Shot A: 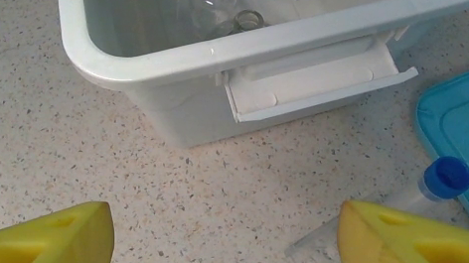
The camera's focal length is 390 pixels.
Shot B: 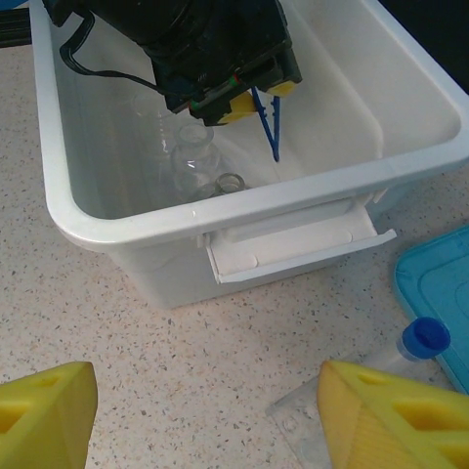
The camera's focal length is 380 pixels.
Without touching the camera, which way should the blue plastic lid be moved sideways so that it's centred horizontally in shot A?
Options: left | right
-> left
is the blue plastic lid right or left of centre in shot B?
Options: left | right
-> right
